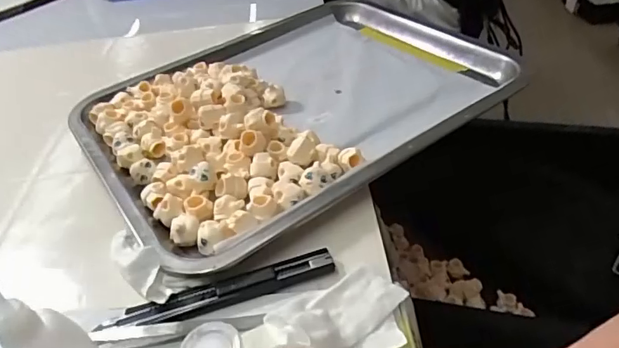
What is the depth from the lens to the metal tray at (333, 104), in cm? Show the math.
Opposite edges: (161, 266), (513, 57)
Actual size parallel to the image plane ≈ 36.4 cm
Apparent size = sqrt((513 - 161)^2 + (266 - 57)^2) = 409 px
Focal length ≈ 500 px
Distance = focal length * actual size / apparent size = 500 * 36.4 / 409 = 44.5 cm
